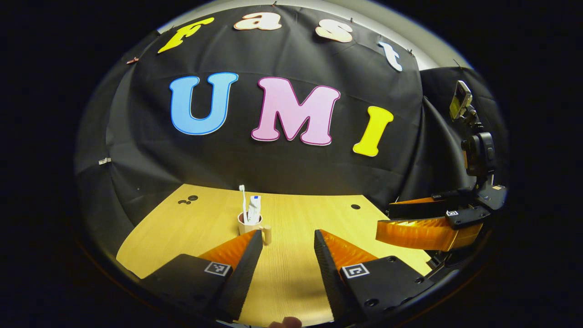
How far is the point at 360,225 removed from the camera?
0.569 metres

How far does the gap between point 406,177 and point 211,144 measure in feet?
4.007

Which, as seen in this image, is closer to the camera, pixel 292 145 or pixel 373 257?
pixel 373 257

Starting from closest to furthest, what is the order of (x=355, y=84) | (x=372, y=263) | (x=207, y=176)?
(x=372, y=263) < (x=355, y=84) < (x=207, y=176)

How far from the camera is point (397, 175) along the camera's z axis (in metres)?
0.814

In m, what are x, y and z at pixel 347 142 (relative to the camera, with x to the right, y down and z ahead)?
(0.276, -0.138, 0.671)

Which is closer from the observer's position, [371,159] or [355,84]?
[355,84]

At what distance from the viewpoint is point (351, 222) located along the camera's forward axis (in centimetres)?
58.9

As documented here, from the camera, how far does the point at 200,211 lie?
1.681 feet

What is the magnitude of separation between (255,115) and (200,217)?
1.719ft

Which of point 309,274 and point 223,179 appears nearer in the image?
point 309,274

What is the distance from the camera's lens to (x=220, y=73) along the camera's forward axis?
427 mm

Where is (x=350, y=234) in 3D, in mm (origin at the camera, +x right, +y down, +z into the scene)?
(246, 317, 510)

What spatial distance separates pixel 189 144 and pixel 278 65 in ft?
1.823

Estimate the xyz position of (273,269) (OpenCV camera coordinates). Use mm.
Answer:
(-49, 325, 309)

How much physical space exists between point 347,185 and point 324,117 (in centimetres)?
46.3

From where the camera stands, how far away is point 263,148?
2.042ft

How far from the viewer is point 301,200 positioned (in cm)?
75.5

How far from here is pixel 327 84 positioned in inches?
20.92

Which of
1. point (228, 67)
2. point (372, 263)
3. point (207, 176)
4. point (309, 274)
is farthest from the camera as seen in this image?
point (207, 176)

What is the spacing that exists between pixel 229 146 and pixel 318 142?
396 mm

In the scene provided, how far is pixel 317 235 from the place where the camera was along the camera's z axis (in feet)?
0.449

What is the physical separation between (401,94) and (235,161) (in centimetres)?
102.5
